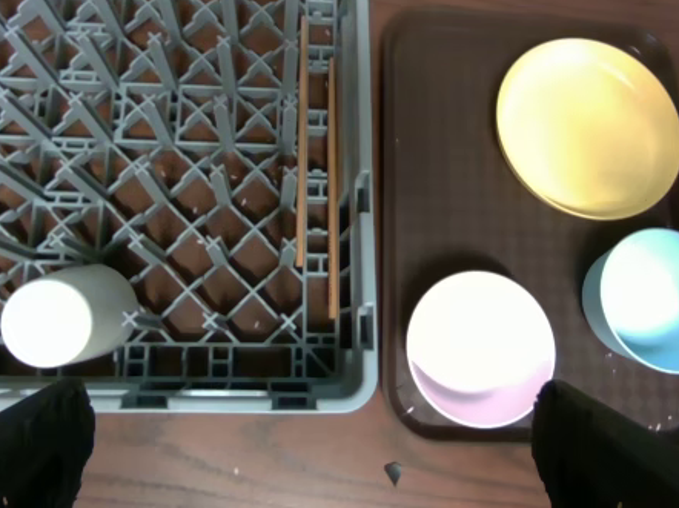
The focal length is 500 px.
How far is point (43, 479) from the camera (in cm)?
8.7
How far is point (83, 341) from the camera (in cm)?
31.8
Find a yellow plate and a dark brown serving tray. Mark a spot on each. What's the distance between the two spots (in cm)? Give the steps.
Yellow plate: at (587, 115), depth ≈ 48.8 cm
Dark brown serving tray: at (464, 221), depth ≈ 45.7 cm
Difference across the image ≈ 16.8 cm
Depth difference = 48.8 − 45.7 = 3.1 cm
Straight-line distance = √(difference across the image² + depth difference²) = √(16.8² + 3.1²) = 17.1 cm
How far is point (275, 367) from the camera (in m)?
0.410
